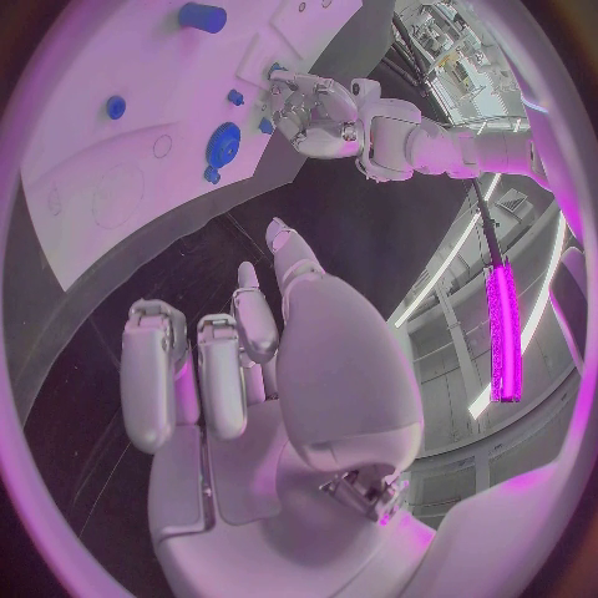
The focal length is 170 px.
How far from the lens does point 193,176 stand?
7.72 inches

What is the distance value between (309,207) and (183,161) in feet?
2.81

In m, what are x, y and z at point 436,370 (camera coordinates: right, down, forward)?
(2.287, 0.919, 2.006)

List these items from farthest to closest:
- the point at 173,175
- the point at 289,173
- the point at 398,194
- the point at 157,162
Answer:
1. the point at 398,194
2. the point at 289,173
3. the point at 173,175
4. the point at 157,162

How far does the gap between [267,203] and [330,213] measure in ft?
1.25

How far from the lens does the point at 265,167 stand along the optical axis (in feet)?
1.31

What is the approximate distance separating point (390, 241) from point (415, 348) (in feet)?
7.80

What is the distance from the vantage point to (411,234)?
0.98 meters

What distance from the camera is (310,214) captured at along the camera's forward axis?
0.95 meters

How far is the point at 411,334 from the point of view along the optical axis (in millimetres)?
2525

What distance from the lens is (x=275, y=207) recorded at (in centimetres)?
92.3

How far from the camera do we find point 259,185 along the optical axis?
45.1 centimetres

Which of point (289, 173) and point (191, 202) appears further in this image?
point (289, 173)

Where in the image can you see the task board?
(87,150)

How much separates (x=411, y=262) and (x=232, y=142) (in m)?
1.29

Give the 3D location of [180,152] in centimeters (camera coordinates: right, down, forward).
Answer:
(-13.5, -14.0, 14.5)

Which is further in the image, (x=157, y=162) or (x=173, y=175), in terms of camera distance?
(x=173, y=175)

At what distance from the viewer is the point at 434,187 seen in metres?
0.84
